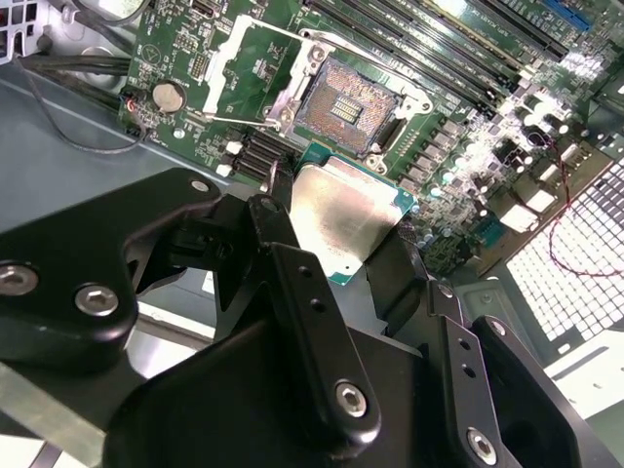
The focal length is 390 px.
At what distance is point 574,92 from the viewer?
0.846 feet

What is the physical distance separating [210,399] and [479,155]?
0.916 ft

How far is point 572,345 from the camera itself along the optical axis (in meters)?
0.225

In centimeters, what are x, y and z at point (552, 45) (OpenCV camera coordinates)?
(14.8, -11.5, 23.4)

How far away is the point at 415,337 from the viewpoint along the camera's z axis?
0.108 m

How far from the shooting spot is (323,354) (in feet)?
0.227

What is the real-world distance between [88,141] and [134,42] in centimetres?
7.6

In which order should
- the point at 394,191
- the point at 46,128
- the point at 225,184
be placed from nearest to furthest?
the point at 394,191 < the point at 46,128 < the point at 225,184

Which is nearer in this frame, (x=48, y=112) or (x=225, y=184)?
(x=48, y=112)

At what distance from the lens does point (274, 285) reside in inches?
3.34

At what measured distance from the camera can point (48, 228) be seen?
71mm

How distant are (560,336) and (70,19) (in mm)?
374

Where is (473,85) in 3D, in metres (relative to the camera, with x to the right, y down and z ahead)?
(0.108, -0.098, 0.255)

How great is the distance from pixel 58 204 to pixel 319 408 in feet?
0.668

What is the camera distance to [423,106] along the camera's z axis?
0.265 metres

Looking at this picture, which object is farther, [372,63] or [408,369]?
[372,63]

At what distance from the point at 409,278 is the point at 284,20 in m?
0.190

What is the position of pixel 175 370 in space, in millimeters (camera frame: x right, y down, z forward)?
(-22, 23, 64)

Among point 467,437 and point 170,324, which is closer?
point 467,437

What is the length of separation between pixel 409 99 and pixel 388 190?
0.139 metres

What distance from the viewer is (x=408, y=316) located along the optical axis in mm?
120

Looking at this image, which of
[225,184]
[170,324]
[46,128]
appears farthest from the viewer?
[225,184]

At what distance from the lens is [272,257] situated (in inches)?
3.50
